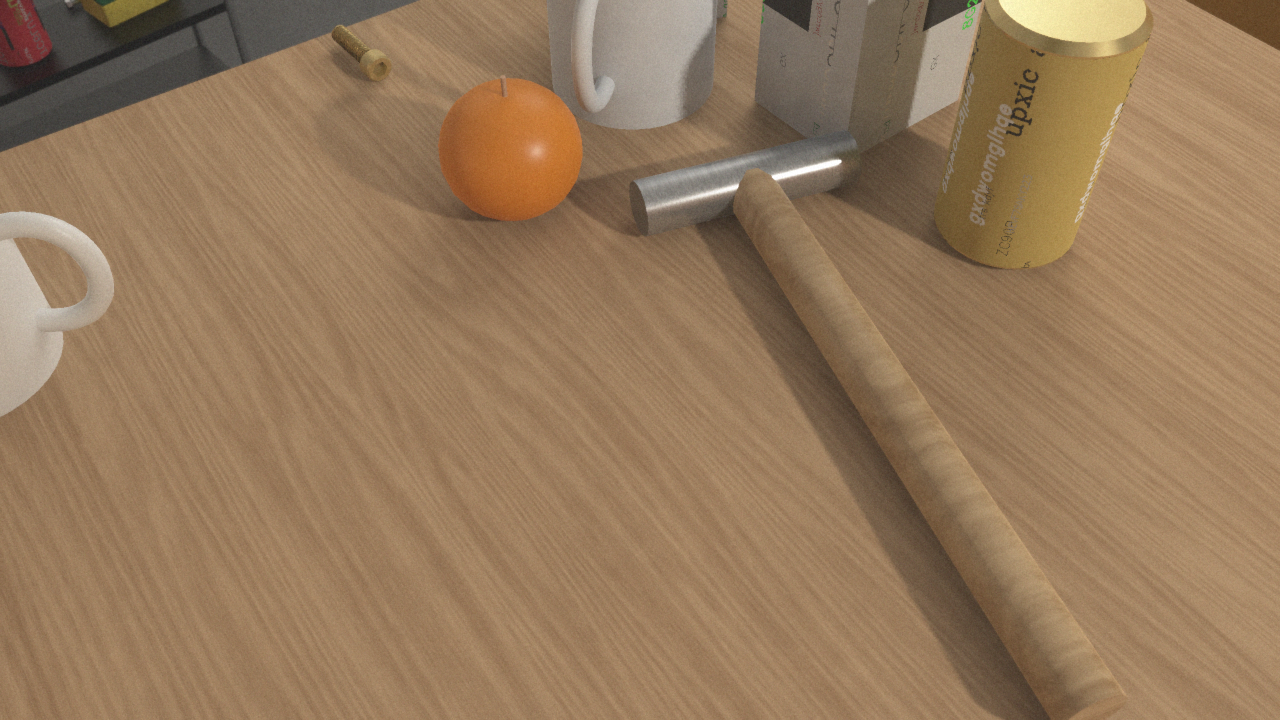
Q1. I'd like the distance from the camera to the hammer at (x=890, y=404).
A1. 45.8 centimetres

Q2. I'd like the distance from the camera to the bolt at (x=363, y=54).
A2. 63.7 centimetres

Q3. I'd like the distance from the camera to the can at (x=1036, y=125).
A3. 47.7 centimetres

Q4. I'd like the distance from the camera to the point at (x=580, y=663).
A4. 41.2 centimetres

Q5. I'd like the distance from the camera to the point at (x=767, y=468).
A5. 46.7 centimetres

Q6. I'd like the distance from the camera to the point at (x=850, y=27).
A6. 54.0 centimetres

Q7. I'd like the distance from the camera to the point at (x=815, y=133).
A7. 59.8 centimetres

Q8. What is the distance between the camera and the point at (x=855, y=312)?
A8. 48.9 centimetres

